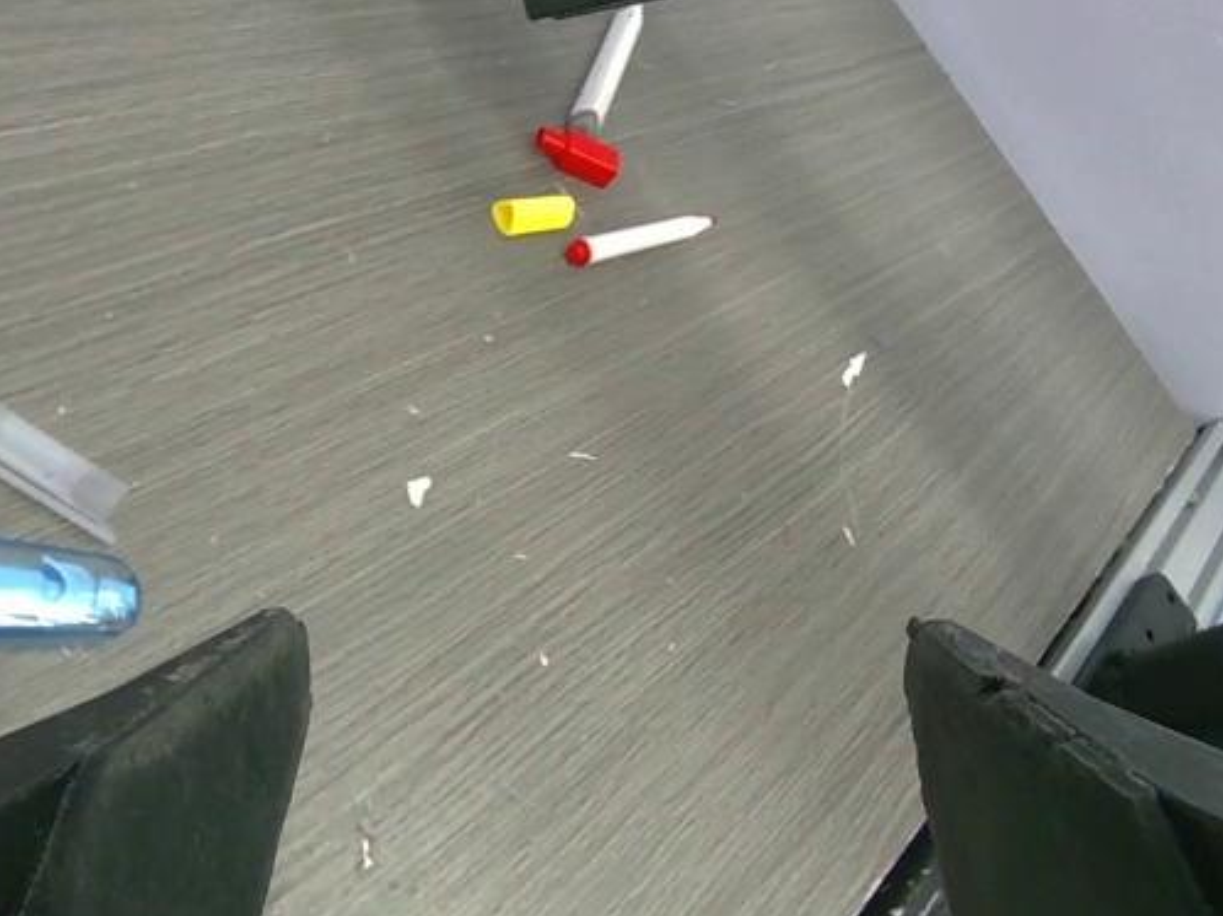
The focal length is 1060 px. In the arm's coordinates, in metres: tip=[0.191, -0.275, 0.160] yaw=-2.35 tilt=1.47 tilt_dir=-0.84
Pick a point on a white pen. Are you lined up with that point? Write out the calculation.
White pen: pixel (597, 249)
Where the gripper would land, going straight down: (278, 868)
Gap right in the picture: about 0.072 m
Gap up in the picture: about 0.233 m
Picture right, in the arm's axes = (cos(yaw), sin(yaw)) = (cos(-2.35), sin(-2.35)) = (-0.703, -0.711)
Picture up, in the arm's axes = (-sin(yaw), cos(yaw)) = (0.711, -0.703)
Move = gap right * picture right + gap up * picture up = 0.072 * (-0.703, -0.711) + 0.233 * (0.711, -0.703) = (0.115, -0.215) m
Goal = tip + move = (0.191, -0.275) + (0.115, -0.215) = (0.306, -0.490) m
Distance to move = sqrt(0.115^2 + (-0.215)^2) = 0.244 m
Lined up (within 0.02 m)? 0.244 >= 0.02, so no
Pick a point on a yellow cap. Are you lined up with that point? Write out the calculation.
Yellow cap: pixel (526, 214)
Where the gripper would land, going straight down: (278, 868)
Gap right in the picture: about 0.042 m
Gap up in the picture: about 0.232 m
Picture right, in the arm's axes = (cos(yaw), sin(yaw)) = (cos(-2.35), sin(-2.35)) = (-0.703, -0.711)
Picture up, in the arm's axes = (-sin(yaw), cos(yaw)) = (0.711, -0.703)
Move = gap right * picture right + gap up * picture up = 0.042 * (-0.703, -0.711) + 0.232 * (0.711, -0.703) = (0.135, -0.193) m
Goal = tip + move = (0.191, -0.275) + (0.135, -0.193) = (0.326, -0.468) m
Distance to move = sqrt(0.135^2 + (-0.193)^2) = 0.236 m
Lined up (within 0.02 m)? 0.236 >= 0.02, so no
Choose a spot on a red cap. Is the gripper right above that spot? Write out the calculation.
Red cap: pixel (583, 158)
Where the gripper would land, going straight down: (278, 868)
Gap right in the picture: about 0.062 m
Gap up in the picture: about 0.272 m
Picture right, in the arm's axes = (cos(yaw), sin(yaw)) = (cos(-2.35), sin(-2.35)) = (-0.703, -0.711)
Picture up, in the arm's axes = (-sin(yaw), cos(yaw)) = (0.711, -0.703)
Move = gap right * picture right + gap up * picture up = 0.062 * (-0.703, -0.711) + 0.272 * (0.711, -0.703) = (0.150, -0.235) m
Goal = tip + move = (0.191, -0.275) + (0.150, -0.235) = (0.341, -0.510) m
Distance to move = sqrt(0.150^2 + (-0.235)^2) = 0.279 m
Lined up (within 0.02 m)? 0.279 >= 0.02, so no
